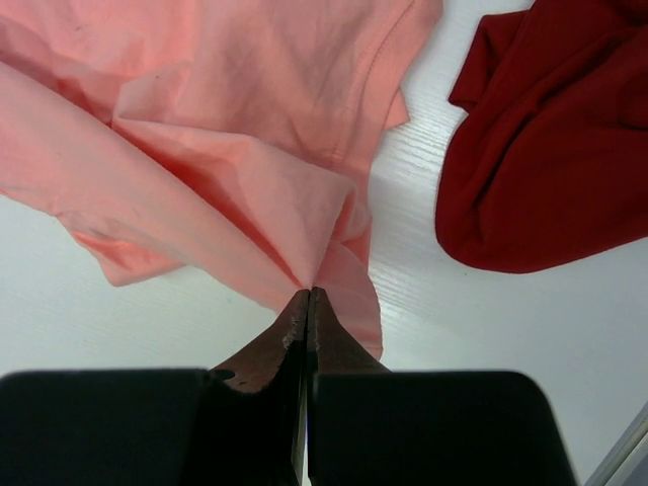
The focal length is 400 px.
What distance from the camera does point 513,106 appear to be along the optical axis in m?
0.219

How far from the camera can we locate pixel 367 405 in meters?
0.032

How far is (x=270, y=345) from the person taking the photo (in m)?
0.092

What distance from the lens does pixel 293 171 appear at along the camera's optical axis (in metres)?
0.185

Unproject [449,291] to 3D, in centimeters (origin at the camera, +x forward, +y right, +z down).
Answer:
(27.2, 8.4, 3.1)

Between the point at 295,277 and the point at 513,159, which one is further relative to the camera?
the point at 513,159

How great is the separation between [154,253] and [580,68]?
26.7 centimetres

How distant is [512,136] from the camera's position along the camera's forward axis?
21.9cm

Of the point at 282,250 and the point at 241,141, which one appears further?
the point at 241,141

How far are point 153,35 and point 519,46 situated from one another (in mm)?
206

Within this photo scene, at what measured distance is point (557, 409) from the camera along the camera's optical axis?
285 millimetres

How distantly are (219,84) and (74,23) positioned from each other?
106 millimetres

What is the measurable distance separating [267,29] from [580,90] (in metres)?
0.159

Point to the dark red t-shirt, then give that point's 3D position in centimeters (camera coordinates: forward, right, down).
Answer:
(547,152), at (21.6, 12.0, -5.1)

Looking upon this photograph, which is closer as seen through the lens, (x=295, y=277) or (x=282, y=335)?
(x=282, y=335)

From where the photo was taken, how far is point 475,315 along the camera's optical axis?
0.274 m

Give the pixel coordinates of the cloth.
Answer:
(224, 133)

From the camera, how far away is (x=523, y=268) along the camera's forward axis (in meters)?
0.251

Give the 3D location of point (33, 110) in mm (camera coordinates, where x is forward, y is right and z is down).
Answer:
(206, -152, -70)
